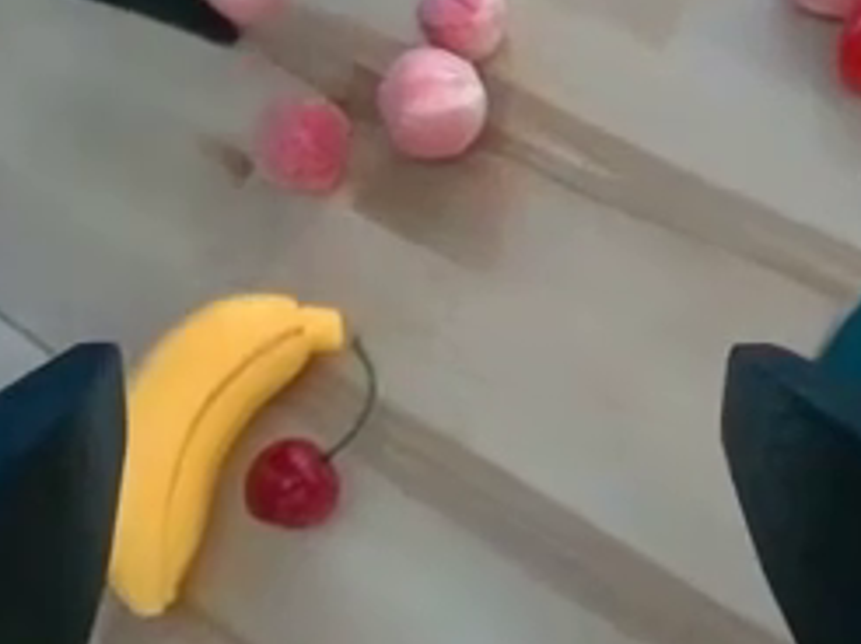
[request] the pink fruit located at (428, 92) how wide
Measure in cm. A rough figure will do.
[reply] 3 centimeters
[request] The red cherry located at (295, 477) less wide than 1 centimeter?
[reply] no
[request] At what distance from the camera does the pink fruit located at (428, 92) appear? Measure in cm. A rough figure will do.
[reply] 33 centimeters
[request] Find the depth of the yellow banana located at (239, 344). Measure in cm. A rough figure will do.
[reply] 32 centimeters
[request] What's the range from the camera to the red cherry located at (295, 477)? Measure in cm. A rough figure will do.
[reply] 31 centimeters
